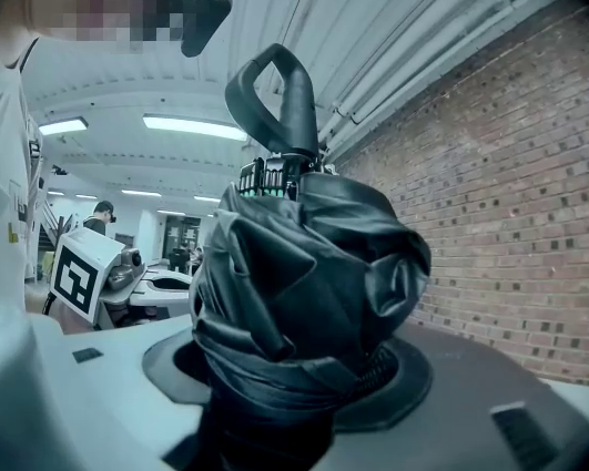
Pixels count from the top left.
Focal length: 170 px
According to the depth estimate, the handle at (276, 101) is 1.4 meters from the camera.
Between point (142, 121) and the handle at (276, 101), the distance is 2.0 meters.
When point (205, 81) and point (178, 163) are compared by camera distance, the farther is point (178, 163).
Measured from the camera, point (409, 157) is 1.1 meters away.
